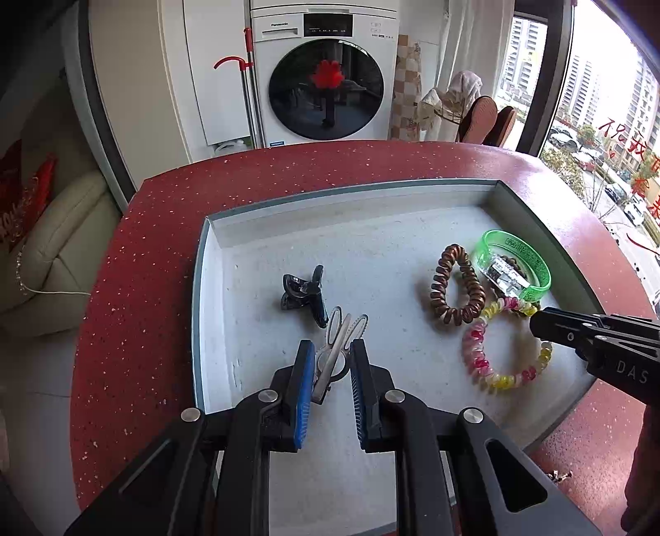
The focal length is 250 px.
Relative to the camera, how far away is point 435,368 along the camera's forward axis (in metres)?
0.140

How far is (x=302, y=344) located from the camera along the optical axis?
114mm

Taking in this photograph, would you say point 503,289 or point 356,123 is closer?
point 503,289

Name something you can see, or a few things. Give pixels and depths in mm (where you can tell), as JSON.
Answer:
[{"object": "green bangle", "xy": [514, 264]}, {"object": "silver hair clip", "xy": [338, 346], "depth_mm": 135}, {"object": "cream sofa", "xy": [50, 248]}, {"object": "brown coil hair tie", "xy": [456, 285]}, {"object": "pink-and-yellow coil bracelet", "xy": [495, 351]}, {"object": "washing machine", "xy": [326, 74], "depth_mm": 792}]

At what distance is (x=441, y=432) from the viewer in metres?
0.065

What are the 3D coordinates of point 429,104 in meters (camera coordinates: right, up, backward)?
(0.379, 0.694, -0.766)

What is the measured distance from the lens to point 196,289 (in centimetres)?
13.6

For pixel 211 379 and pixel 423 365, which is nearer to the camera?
pixel 211 379

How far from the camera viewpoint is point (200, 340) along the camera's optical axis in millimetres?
120

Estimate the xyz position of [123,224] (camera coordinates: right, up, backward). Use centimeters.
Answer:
(-26.2, 7.3, -23.3)

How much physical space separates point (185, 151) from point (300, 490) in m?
0.942

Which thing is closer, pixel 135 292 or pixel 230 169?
pixel 135 292

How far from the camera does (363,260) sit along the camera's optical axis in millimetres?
189

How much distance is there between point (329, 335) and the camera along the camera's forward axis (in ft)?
0.467

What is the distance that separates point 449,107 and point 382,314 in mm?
1018

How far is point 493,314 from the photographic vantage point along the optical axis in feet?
0.507

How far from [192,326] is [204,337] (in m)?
0.010

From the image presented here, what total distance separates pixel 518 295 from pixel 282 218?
0.625 feet
